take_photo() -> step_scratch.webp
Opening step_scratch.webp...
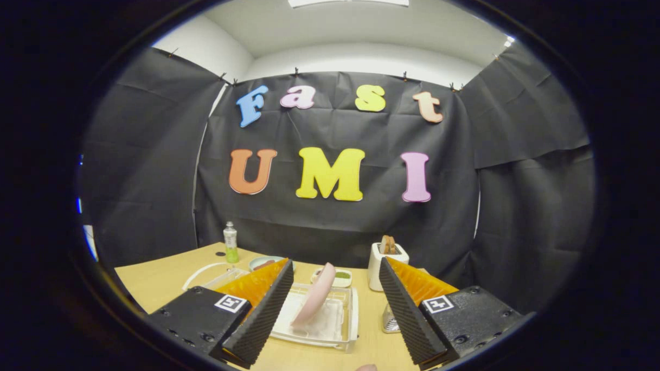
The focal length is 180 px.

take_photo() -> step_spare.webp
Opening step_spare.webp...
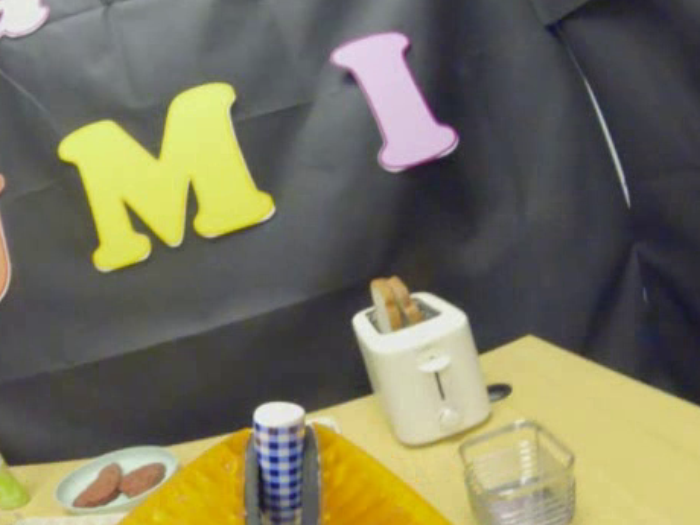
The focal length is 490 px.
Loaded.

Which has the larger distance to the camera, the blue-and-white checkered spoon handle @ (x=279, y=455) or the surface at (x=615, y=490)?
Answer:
the surface at (x=615, y=490)
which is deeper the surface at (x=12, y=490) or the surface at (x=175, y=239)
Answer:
the surface at (x=175, y=239)
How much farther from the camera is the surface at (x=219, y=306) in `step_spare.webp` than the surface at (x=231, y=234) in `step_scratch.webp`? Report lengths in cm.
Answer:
20.6 centimetres
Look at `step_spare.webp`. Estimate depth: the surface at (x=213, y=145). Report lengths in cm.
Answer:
around 81.1 centimetres
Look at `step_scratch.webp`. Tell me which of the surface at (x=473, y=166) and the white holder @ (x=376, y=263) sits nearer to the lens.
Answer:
the white holder @ (x=376, y=263)
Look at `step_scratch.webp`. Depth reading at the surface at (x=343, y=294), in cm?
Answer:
around 45.9 centimetres
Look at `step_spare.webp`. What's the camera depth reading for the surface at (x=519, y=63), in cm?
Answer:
around 87.6 centimetres
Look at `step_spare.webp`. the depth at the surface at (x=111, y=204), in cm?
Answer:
around 78.3 centimetres
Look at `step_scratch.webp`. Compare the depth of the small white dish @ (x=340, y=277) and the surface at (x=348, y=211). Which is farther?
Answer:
the surface at (x=348, y=211)
